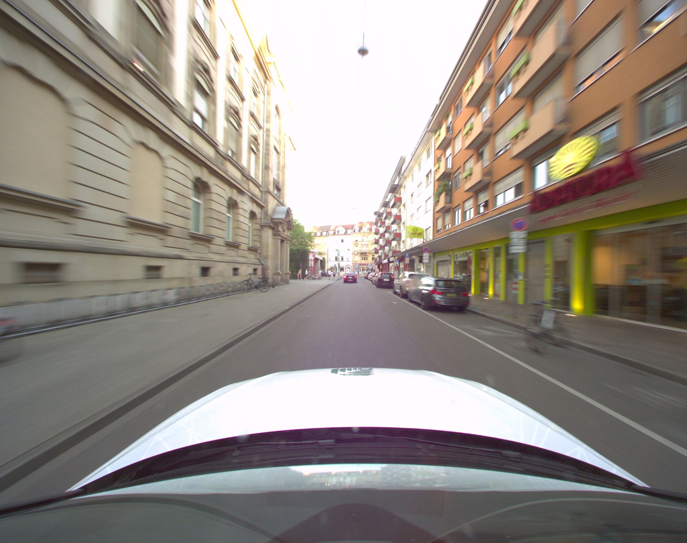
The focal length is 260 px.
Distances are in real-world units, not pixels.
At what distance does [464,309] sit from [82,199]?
13.3m

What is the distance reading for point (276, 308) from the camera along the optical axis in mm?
10186

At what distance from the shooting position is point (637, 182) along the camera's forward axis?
6012 millimetres

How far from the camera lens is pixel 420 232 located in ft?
79.1

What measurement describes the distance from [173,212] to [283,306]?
600 cm

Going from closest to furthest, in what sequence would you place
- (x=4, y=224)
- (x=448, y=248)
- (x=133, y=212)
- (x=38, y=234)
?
(x=4, y=224), (x=38, y=234), (x=133, y=212), (x=448, y=248)

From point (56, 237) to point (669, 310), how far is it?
1791 centimetres

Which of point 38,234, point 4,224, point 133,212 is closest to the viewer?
point 4,224

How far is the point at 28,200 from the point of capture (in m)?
6.03

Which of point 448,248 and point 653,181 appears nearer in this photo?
point 653,181

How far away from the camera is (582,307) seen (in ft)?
28.6

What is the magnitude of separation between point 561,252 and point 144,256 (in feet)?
51.4

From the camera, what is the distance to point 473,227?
13588 millimetres

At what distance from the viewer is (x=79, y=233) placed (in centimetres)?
720

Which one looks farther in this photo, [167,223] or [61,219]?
[167,223]

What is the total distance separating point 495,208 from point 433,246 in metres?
7.52

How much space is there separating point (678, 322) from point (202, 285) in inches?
665

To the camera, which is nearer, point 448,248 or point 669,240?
point 669,240

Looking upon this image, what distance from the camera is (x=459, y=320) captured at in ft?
28.4

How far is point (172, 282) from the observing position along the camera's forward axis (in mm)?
10513

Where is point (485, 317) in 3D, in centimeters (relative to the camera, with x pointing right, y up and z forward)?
(526, -168, 947)

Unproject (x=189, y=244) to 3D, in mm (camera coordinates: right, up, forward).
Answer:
(-7073, 1209, 12021)

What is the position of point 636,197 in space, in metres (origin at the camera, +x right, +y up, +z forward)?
(7.47, 1.85, 6.43)
